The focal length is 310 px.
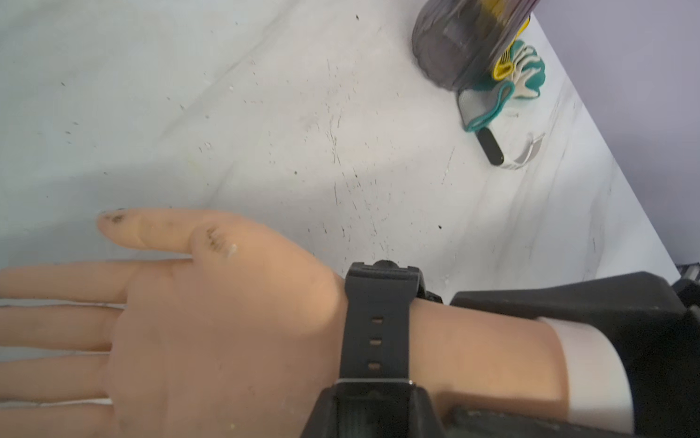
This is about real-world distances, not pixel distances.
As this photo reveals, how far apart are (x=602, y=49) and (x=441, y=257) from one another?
49.4 cm

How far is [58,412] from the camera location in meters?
0.128

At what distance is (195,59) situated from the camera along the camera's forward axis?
0.269 metres

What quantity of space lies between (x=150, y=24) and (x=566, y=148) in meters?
0.513

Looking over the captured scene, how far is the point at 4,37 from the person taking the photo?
22.5 cm

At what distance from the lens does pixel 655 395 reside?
103 mm

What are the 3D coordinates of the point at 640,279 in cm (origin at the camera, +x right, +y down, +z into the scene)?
(11.5, 2.3, 11.5)

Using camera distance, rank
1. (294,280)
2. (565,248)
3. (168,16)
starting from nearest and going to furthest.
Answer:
(294,280), (168,16), (565,248)

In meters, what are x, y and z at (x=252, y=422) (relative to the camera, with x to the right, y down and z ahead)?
(-0.034, 0.068, 0.113)

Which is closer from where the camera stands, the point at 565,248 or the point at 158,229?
the point at 158,229

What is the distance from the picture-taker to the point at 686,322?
0.331ft

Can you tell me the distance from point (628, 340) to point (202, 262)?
0.166m

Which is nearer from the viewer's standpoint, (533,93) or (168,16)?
(168,16)

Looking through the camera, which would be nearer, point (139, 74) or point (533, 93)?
point (139, 74)

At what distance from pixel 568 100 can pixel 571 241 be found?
0.241m

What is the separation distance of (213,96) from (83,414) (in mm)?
213

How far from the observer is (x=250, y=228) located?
12.6cm

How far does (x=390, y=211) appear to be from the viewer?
0.968 feet

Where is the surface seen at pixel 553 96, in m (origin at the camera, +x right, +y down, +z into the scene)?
(0.322, -0.180, 0.476)

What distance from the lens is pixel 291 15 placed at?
0.321 metres

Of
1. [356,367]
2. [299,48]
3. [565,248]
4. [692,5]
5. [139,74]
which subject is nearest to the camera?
[356,367]

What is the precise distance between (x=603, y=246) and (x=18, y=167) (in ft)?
1.943

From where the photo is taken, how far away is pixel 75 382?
0.132m
